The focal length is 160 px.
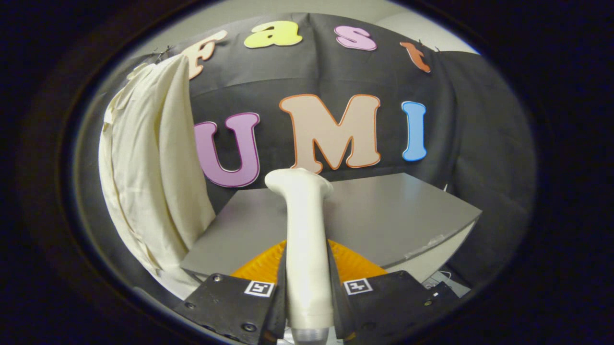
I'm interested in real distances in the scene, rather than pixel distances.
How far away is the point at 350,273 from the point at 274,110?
54.7 cm

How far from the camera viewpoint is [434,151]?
23.73 inches

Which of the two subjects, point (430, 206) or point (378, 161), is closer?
point (430, 206)

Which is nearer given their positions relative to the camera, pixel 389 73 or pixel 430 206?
pixel 430 206

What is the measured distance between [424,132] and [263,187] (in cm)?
78.7

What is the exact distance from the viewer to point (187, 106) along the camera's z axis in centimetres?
18.9

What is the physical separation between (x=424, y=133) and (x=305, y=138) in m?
0.563

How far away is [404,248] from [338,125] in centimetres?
49.0

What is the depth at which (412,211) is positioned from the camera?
244mm

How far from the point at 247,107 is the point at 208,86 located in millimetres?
214

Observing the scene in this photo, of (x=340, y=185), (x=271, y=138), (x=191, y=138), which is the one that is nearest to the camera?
(x=191, y=138)

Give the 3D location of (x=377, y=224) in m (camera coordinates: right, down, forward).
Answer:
(0.108, 0.084, 0.225)

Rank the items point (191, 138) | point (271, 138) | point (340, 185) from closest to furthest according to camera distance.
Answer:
point (191, 138) → point (340, 185) → point (271, 138)

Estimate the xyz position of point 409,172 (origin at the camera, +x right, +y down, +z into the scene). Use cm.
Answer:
(46.5, -3.5, 63.2)

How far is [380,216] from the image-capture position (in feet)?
0.808

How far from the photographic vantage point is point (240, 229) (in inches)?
9.48

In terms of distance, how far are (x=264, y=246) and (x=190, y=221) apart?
0.479 ft

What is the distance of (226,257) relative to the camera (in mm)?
169

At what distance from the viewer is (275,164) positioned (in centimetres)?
56.8

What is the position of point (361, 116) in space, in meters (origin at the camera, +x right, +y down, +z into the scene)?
(0.193, -0.266, 0.521)

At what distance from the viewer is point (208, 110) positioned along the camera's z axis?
1.457 feet

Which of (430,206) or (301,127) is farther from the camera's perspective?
(301,127)

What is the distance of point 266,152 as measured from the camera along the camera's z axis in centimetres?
54.4
